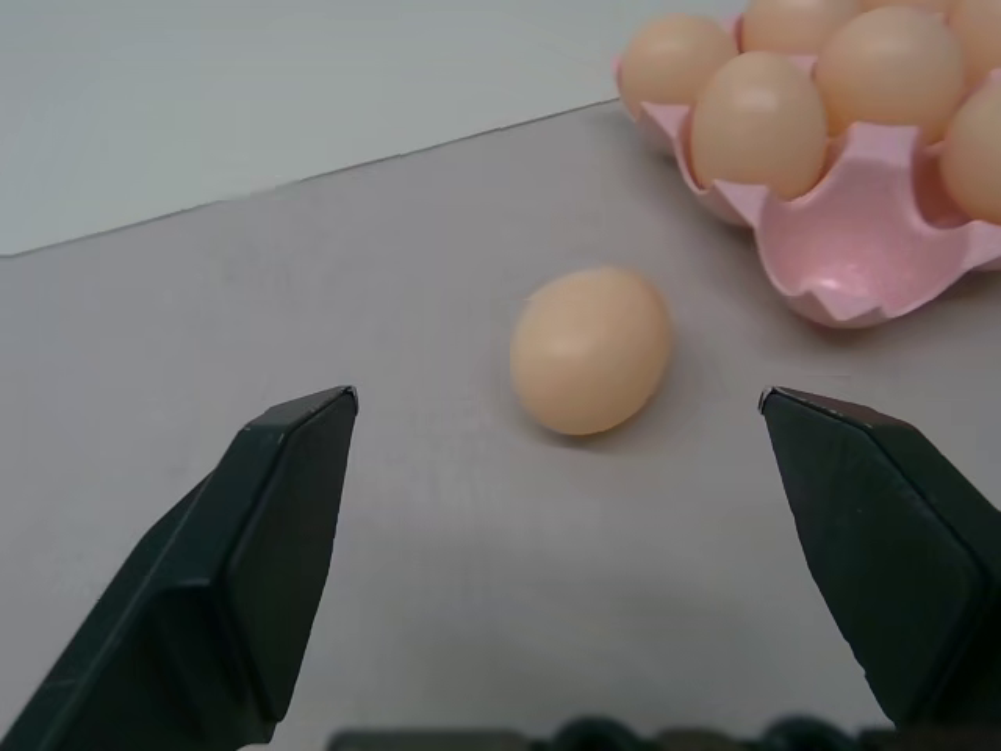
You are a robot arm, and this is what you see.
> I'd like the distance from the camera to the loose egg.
The camera is 14.7 cm from the loose egg.
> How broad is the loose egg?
About 4.2 cm, judging by the image.
